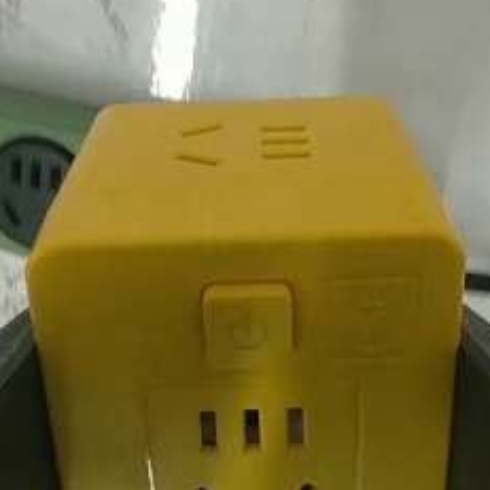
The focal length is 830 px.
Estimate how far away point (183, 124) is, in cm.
14.5
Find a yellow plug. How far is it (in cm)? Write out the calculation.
Location: (247, 268)
Edges: (36, 338), (458, 324)
Apparent size = √((458 - 36)² + (338 - 324)²) = 422 px
Physical size ≈ 5.7 cm
Depth = focal length × physical size / apparent size = 830 × 5.7 / 422 = 11.2 cm
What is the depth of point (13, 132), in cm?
25.0
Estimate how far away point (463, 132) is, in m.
0.251
